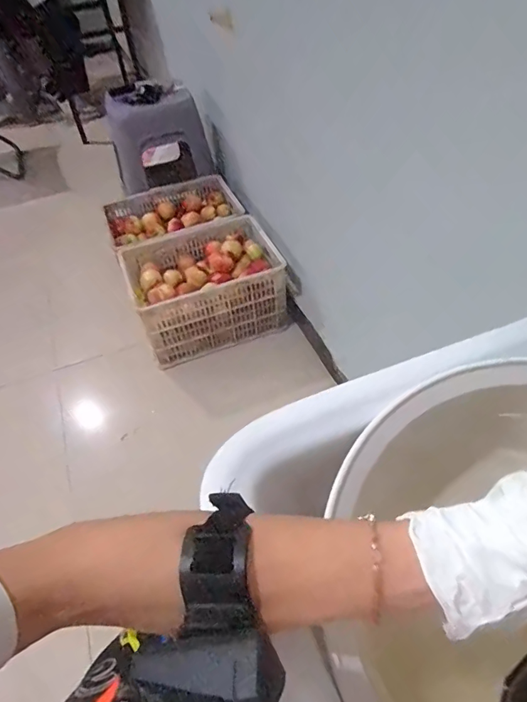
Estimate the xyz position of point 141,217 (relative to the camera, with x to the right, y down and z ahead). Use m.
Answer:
(-0.451, -0.491, 1.730)

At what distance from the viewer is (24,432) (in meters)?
1.58

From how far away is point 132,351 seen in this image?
157.7 centimetres

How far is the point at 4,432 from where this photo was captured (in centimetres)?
155.7

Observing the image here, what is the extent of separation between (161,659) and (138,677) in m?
0.01

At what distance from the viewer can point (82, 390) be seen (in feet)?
5.18

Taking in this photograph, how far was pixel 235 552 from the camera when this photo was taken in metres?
0.23

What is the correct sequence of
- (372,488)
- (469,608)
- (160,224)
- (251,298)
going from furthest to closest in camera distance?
(160,224)
(251,298)
(372,488)
(469,608)

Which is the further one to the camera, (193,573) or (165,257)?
(165,257)

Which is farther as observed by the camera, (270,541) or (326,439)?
(326,439)

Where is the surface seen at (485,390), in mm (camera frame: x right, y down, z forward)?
(184, 33, 376)

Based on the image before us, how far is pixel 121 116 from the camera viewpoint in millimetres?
1731

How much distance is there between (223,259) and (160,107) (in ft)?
2.26

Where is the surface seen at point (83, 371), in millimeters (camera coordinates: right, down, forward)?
(-610, 72, 1558)

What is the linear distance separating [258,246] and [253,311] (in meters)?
0.26

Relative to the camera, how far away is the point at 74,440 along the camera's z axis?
1.63m

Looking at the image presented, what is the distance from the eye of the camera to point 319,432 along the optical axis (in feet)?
1.20

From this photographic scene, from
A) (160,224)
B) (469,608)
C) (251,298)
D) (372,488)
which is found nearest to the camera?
(469,608)

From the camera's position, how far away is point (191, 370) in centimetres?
160.0

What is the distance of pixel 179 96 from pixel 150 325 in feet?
2.91

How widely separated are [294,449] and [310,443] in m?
0.01

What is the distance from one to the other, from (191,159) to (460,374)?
184.3 centimetres
